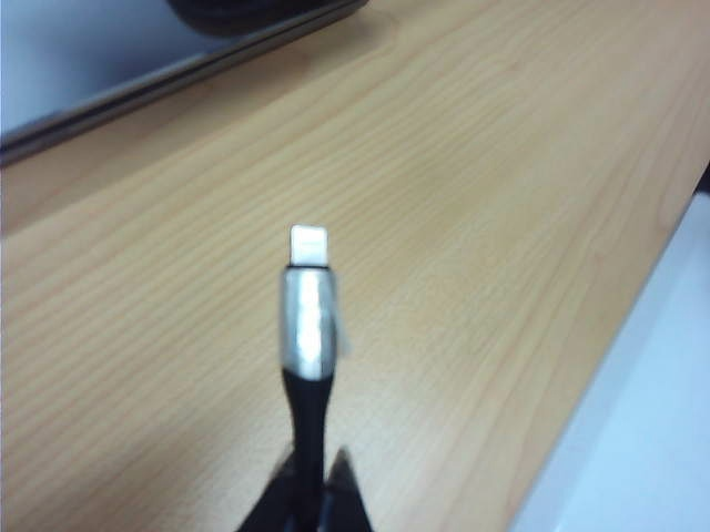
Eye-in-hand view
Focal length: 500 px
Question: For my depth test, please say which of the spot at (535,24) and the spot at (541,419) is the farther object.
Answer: That would be the spot at (535,24).

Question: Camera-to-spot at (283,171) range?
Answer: 8 inches from the camera.

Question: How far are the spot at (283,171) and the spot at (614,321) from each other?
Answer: Estimated: 7 inches.

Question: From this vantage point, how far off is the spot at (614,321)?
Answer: Roughly 10 inches from the viewpoint.

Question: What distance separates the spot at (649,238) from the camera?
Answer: Close to 11 inches.

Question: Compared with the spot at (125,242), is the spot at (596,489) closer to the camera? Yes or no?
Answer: No

